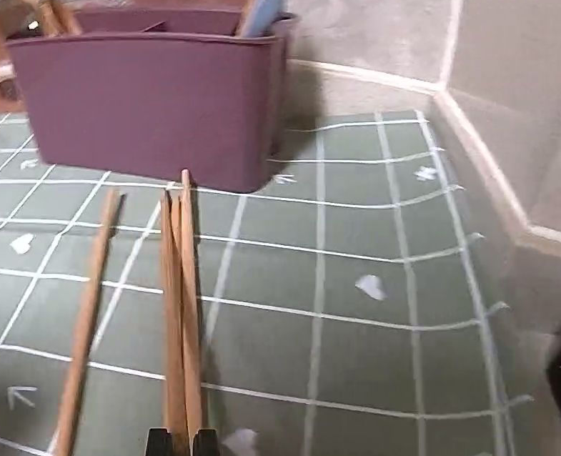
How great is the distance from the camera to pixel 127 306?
0.199 meters

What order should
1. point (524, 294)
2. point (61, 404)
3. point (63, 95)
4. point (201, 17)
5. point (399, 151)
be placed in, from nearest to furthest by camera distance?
point (61, 404)
point (524, 294)
point (63, 95)
point (201, 17)
point (399, 151)

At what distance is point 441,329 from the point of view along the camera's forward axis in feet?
0.665

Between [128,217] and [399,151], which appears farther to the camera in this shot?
[399,151]

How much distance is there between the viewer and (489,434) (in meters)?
0.157

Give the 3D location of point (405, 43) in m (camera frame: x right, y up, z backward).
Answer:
(0.110, 0.157, -0.338)

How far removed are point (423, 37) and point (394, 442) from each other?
0.309 meters

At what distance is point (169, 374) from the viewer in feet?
0.542

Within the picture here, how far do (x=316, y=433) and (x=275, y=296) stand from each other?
74 mm

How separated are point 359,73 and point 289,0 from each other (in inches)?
3.23

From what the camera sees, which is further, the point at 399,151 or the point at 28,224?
the point at 399,151

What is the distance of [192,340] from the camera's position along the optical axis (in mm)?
186

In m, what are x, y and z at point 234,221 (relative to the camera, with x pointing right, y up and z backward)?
(-0.027, 0.004, -0.260)

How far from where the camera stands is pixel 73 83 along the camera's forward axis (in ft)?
0.835

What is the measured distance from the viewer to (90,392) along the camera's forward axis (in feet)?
0.524

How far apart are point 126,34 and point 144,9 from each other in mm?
83

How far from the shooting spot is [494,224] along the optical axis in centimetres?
21.8

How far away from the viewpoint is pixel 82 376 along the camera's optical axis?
165 mm

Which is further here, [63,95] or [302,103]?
[302,103]

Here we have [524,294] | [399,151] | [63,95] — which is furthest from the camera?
[399,151]

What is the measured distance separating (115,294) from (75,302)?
2.1 centimetres

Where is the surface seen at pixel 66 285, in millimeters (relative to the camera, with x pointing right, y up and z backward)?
(-109, -27, -205)

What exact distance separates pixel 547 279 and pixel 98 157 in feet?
0.950
